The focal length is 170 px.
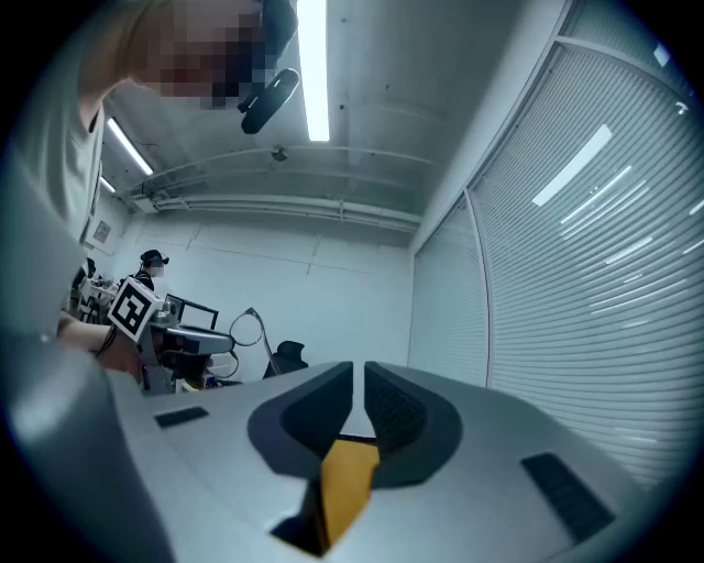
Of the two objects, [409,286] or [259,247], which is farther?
[259,247]

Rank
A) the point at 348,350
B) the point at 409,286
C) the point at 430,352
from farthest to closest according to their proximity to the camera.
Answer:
the point at 409,286 > the point at 348,350 > the point at 430,352

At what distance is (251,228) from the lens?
2456 millimetres

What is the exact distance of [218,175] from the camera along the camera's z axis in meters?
2.192

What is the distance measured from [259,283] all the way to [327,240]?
1.164m

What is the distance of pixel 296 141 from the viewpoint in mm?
1981

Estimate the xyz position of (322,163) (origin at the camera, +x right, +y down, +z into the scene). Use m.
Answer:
(-0.537, -1.776, 2.217)

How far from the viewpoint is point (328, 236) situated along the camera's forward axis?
245.5 centimetres

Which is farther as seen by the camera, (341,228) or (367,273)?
(341,228)

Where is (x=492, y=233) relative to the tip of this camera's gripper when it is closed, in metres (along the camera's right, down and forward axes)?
(0.740, -0.300, 0.637)

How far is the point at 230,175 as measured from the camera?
230.3cm

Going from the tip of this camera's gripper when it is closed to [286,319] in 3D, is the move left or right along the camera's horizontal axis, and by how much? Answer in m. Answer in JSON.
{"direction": "left", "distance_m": 0.887}

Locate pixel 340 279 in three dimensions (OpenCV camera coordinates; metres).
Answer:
(-0.230, 0.014, 2.187)

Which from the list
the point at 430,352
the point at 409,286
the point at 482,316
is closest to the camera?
the point at 482,316

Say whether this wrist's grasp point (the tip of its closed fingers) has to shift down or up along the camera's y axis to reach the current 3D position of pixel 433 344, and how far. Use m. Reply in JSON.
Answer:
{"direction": "down", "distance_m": 0.465}

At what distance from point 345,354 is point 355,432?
944 millimetres

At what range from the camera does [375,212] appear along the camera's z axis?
75.80 inches

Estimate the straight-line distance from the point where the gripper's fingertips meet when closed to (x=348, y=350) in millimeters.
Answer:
1907

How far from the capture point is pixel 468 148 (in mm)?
932

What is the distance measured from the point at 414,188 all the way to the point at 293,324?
2421 mm

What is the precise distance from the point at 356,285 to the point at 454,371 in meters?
1.522

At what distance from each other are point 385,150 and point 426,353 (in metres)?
2.513

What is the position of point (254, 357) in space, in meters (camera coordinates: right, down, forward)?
(-1.276, 0.980, 1.744)

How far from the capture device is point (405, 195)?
2517mm

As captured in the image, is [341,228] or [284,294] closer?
[284,294]

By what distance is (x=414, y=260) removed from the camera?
79.78 inches

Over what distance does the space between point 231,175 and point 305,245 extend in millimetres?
2104
